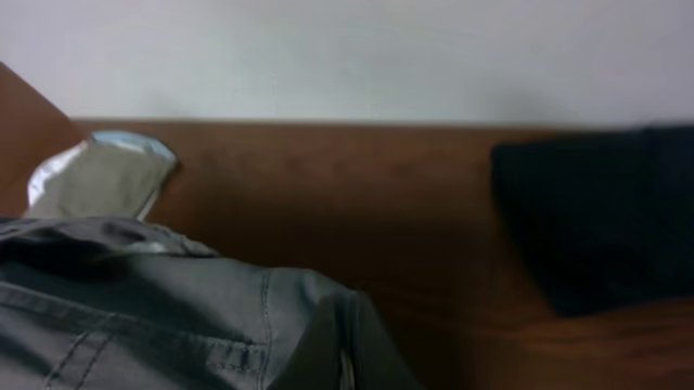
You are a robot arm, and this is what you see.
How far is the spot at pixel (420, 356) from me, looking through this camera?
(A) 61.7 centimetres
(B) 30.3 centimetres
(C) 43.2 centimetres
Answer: (C) 43.2 centimetres
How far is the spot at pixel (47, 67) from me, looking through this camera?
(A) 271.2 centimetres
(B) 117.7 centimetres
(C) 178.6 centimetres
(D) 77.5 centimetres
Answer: (D) 77.5 centimetres
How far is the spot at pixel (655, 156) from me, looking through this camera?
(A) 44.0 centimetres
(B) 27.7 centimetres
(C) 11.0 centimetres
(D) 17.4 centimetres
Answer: (A) 44.0 centimetres
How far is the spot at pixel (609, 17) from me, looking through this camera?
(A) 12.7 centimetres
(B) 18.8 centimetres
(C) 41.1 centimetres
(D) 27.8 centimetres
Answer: (C) 41.1 centimetres
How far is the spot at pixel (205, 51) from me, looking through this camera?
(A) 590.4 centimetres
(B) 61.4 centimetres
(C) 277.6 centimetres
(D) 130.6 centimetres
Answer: (B) 61.4 centimetres
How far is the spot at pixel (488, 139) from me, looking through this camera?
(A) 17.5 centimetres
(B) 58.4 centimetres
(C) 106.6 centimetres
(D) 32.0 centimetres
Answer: (B) 58.4 centimetres
